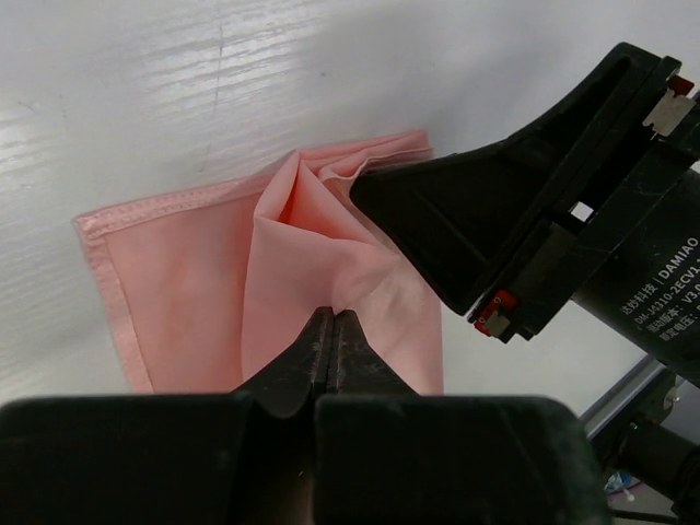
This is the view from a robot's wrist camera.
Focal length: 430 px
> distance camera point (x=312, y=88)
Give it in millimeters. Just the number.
188
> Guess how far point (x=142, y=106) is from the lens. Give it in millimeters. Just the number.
157
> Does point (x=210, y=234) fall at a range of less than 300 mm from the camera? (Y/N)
Y
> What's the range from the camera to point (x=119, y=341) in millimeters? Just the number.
175
